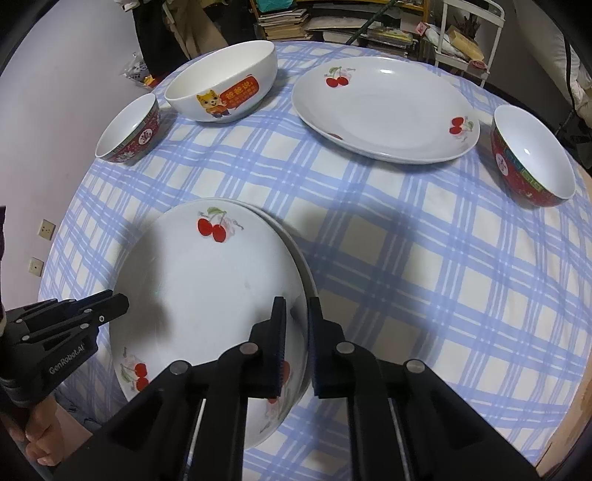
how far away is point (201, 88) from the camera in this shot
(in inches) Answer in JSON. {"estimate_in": 8.9}
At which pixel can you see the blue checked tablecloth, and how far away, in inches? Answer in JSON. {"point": [407, 259], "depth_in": 5.9}
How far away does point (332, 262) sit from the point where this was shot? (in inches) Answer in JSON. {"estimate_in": 6.2}
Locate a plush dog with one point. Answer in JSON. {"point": null}
